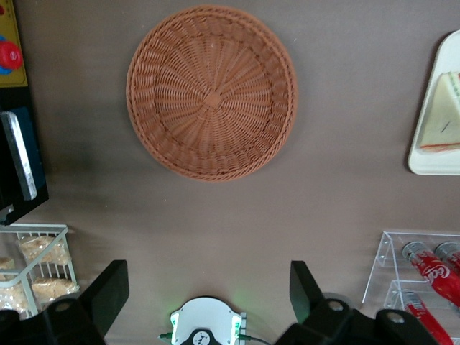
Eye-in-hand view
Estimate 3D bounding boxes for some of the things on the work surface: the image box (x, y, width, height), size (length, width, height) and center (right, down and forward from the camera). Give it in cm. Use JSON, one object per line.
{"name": "brown wicker basket", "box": [126, 6, 172, 175], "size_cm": [28.4, 28.1, 5.9], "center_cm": [-3.3, -13.1, 50.2]}

